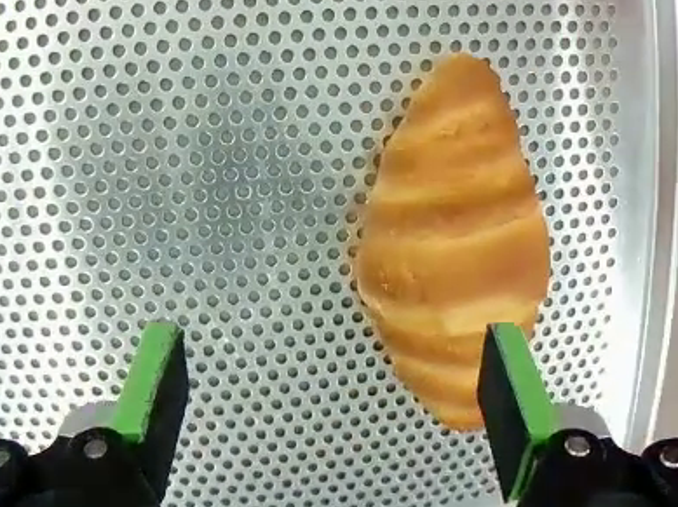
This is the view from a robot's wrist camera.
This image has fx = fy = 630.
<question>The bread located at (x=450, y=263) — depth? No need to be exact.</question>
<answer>Approx. 8 inches.</answer>
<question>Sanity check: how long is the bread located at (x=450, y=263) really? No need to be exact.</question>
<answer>Approx. 4 inches.</answer>
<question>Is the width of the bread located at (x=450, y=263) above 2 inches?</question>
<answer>Yes.</answer>
